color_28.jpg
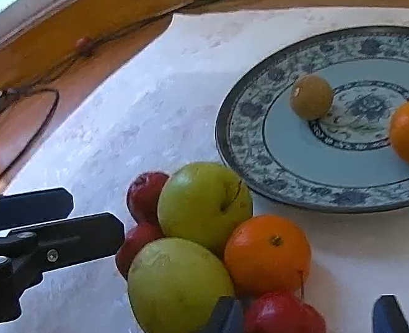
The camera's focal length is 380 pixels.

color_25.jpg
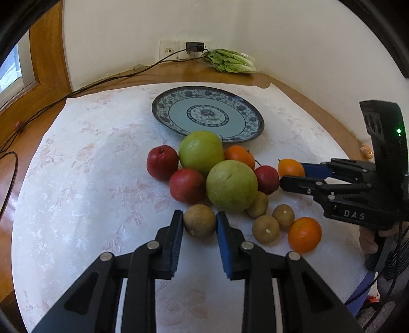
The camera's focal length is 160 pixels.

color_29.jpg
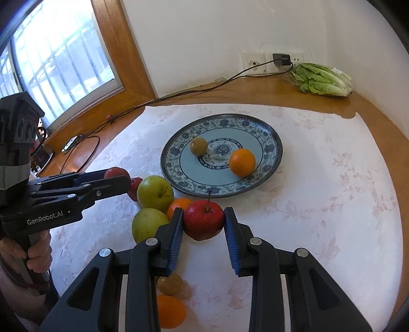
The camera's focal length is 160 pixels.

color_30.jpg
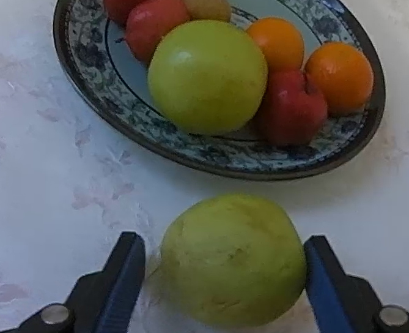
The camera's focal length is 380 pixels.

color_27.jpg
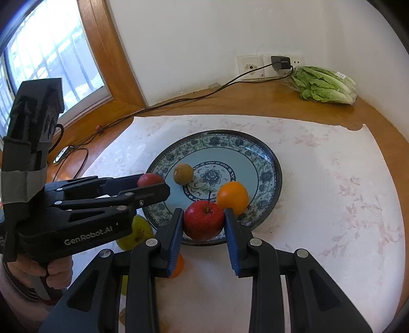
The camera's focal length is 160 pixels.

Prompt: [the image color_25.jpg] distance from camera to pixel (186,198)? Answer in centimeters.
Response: Depth: 13.1 cm.

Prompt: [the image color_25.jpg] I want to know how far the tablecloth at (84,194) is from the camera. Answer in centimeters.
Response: Roughly 13.3 cm.

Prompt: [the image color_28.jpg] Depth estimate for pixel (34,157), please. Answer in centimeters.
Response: Roughly 37.0 cm.

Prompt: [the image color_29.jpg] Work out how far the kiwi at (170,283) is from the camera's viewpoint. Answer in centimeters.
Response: Close to 11.5 cm.

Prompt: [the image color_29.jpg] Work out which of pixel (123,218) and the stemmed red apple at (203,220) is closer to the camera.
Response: The stemmed red apple at (203,220) is the nearer one.

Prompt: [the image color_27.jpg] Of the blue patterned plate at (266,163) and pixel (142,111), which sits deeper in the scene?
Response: I think pixel (142,111).

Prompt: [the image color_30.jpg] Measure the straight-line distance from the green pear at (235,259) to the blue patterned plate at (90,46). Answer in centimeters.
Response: roughly 11.9 cm

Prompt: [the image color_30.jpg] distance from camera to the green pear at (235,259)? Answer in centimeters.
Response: The green pear at (235,259) sits about 10.1 cm away.

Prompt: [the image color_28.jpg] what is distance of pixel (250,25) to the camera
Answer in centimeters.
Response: 38.7 cm from the camera.

